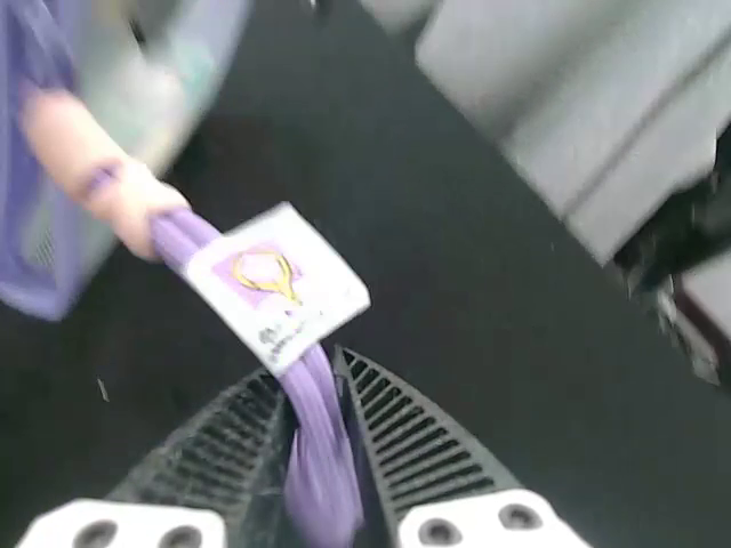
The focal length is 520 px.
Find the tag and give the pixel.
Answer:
(276, 287)

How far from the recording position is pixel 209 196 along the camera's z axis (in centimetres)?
33.6

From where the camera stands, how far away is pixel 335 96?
1.421 ft

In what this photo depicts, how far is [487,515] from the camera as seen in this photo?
76 mm

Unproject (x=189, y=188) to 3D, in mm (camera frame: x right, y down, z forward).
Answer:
(-110, -52, 333)

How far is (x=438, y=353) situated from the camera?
34.4 centimetres

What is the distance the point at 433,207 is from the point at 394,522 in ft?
1.15

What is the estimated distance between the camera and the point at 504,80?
70.0 cm

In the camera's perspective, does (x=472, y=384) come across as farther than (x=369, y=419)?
Yes

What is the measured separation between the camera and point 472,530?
7.3 centimetres

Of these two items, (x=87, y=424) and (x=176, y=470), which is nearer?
(x=176, y=470)

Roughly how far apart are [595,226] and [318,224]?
53.4 centimetres

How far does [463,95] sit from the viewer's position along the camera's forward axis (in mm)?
724

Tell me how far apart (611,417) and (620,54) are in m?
0.44

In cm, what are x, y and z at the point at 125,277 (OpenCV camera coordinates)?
(-13.1, 0.4, 28.9)

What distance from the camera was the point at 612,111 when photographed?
0.62 m

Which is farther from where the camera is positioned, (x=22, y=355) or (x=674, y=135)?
(x=674, y=135)

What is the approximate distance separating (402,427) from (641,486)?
33.8 centimetres
